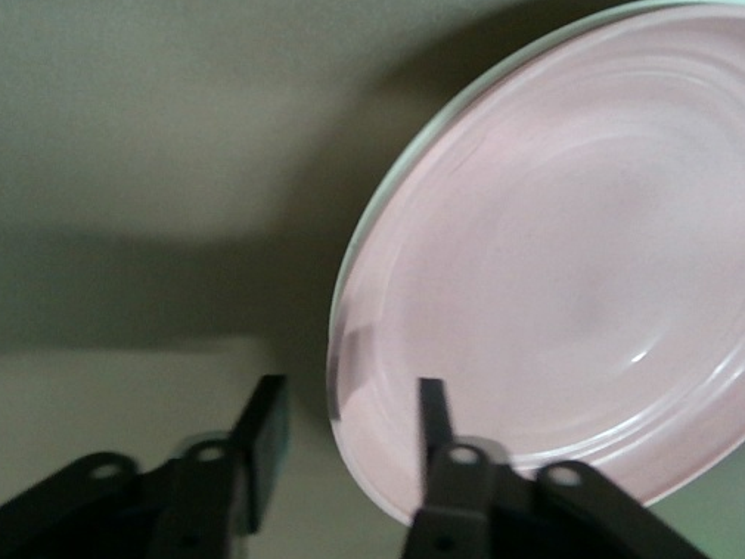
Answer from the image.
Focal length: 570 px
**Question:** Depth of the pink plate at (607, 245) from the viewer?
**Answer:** About 18.7 centimetres

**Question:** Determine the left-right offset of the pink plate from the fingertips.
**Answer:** Right: 8.2 centimetres

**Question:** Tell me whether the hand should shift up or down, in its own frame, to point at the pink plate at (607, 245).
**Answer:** Up

